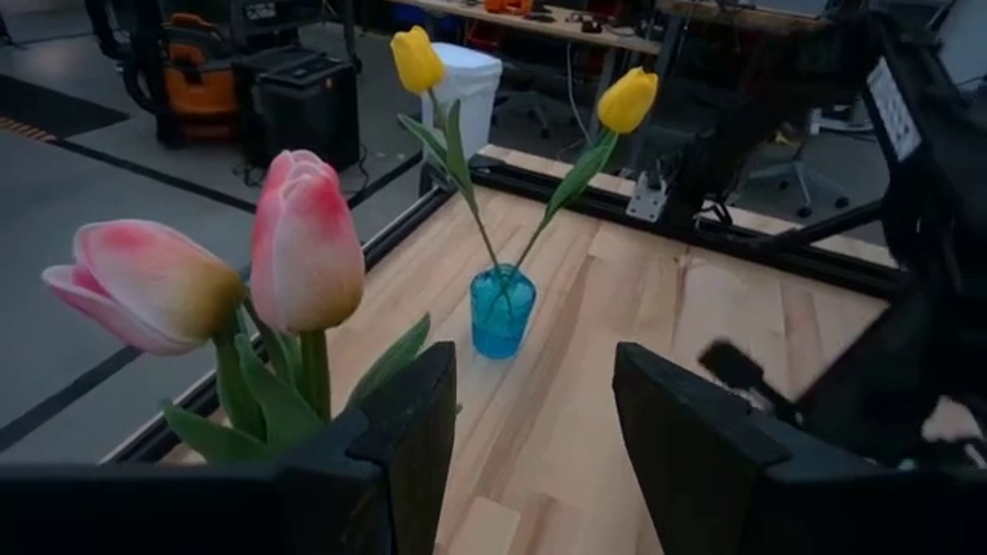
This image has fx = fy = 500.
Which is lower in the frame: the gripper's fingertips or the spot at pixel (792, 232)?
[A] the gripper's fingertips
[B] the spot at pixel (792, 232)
A
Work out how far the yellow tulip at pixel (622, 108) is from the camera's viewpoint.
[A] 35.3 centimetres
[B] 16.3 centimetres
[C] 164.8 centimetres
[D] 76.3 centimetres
A
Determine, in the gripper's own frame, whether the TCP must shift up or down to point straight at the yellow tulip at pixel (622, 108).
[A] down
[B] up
B
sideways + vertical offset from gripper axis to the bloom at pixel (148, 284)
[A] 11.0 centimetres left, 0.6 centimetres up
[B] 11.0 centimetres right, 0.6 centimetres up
A
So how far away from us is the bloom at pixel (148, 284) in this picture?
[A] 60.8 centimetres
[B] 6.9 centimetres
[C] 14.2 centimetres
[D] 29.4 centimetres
C
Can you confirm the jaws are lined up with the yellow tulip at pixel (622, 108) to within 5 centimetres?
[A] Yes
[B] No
B
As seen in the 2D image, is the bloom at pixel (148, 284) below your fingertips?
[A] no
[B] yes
A
